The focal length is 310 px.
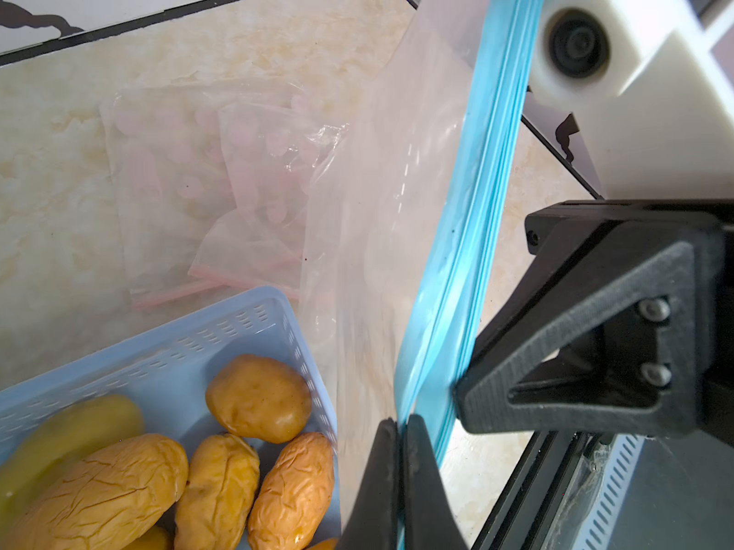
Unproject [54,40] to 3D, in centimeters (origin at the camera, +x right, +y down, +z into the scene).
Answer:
(-38.9, -27.6, 41.4)

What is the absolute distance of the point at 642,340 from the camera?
3.55 inches

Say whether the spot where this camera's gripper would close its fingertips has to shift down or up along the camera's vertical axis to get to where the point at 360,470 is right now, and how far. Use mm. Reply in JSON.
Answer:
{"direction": "down", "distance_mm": 22}

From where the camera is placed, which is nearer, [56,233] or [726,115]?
[726,115]

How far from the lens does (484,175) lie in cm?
8.2

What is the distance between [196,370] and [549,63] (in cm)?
34.4

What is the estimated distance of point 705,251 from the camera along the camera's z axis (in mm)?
77

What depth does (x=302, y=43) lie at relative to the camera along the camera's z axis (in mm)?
482

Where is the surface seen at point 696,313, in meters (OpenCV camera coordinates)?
(0.097, 0.011, 0.082)

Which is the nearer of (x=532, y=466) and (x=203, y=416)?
(x=203, y=416)

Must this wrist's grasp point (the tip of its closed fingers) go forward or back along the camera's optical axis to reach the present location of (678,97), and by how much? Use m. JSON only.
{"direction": "back", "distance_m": 0.020}

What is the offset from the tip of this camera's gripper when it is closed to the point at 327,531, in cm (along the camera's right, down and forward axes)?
(-4.5, 17.6, 20.3)

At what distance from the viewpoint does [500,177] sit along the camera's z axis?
8.2 centimetres

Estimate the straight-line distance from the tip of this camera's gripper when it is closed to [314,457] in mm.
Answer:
209

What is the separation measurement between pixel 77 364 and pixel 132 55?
37.7 cm

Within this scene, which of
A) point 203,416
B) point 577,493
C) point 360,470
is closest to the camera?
point 360,470

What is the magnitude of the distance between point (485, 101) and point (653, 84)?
5.1cm

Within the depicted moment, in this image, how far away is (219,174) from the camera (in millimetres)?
380

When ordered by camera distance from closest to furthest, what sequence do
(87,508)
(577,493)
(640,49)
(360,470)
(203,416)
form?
(640,49) → (360,470) → (87,508) → (203,416) → (577,493)

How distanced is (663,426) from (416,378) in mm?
83

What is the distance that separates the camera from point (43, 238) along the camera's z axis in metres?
0.325

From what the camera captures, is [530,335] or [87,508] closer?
[530,335]

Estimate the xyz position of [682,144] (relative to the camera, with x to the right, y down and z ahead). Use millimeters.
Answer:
(97, -38, 84)

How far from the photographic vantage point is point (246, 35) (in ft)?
1.512

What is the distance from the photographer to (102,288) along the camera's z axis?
32.2 cm

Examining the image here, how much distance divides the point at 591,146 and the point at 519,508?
384 mm

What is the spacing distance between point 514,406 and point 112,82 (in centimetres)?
52.8
